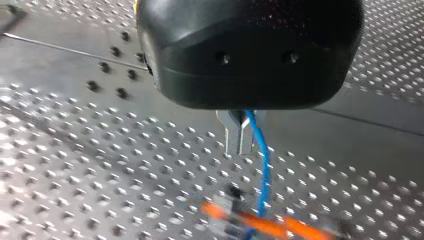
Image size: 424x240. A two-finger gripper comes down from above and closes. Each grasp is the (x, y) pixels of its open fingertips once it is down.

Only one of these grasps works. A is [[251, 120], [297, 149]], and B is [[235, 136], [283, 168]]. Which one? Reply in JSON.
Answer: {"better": "B", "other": "misses"}

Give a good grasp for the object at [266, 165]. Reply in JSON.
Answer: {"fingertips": [[251, 173], [274, 143]]}

